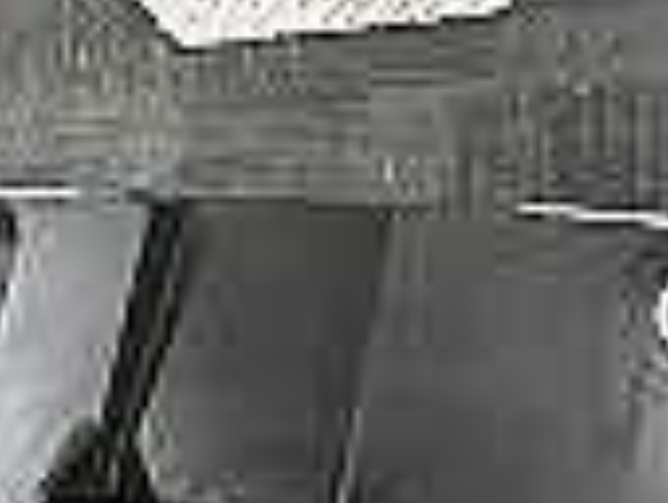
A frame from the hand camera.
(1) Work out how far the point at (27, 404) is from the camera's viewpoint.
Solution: 494 mm
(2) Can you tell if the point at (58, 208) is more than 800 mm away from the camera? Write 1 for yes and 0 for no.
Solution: 0
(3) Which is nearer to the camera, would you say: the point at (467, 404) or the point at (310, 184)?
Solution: The point at (467, 404)
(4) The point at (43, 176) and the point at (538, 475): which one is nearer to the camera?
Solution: The point at (538, 475)
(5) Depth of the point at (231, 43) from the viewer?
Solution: 831 mm
